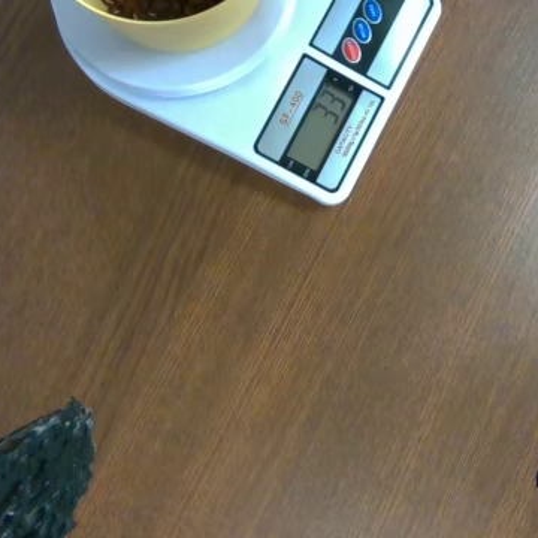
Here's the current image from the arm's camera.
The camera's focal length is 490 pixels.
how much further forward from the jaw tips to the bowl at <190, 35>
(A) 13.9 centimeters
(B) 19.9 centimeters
B
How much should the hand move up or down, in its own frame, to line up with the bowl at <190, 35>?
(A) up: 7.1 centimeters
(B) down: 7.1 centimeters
A
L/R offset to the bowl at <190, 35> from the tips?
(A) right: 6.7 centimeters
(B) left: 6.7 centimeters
B
